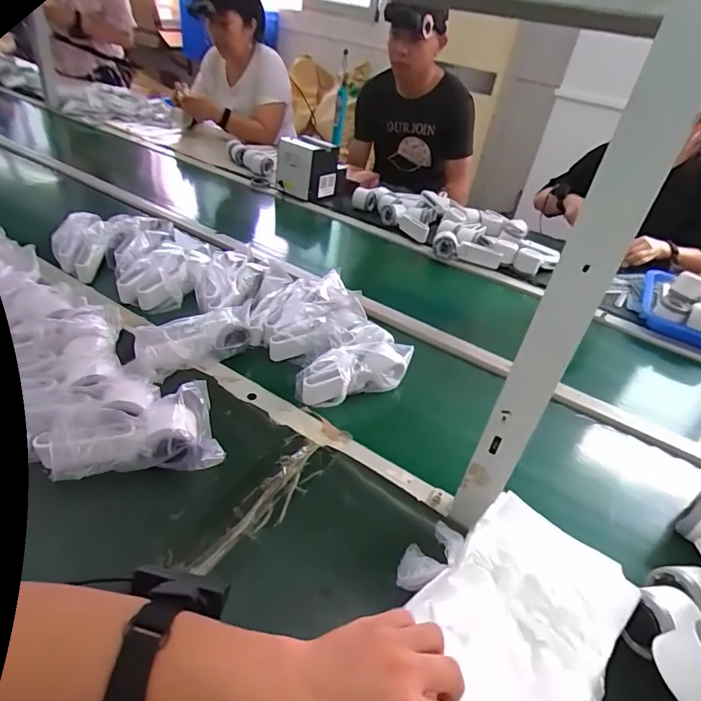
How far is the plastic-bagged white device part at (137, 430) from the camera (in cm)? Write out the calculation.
Endpoints: (32, 453), (210, 419)
Actual size: about 20.8 cm
Apparent size = sqrt((210 - 32)^2 + (453 - 419)^2) = 181 px
Focal length: about 460 px
Depth = focal length * actual size / apparent size = 460 * 20.8 / 181 = 52.9 cm
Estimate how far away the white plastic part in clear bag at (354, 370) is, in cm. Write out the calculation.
Endpoints: (295, 387), (412, 355)
Actual size: about 18.2 cm
Apparent size = sqrt((412 - 295)^2 + (387 - 355)^2) = 121 px
Depth = focal length * actual size / apparent size = 460 * 18.2 / 121 = 69.2 cm
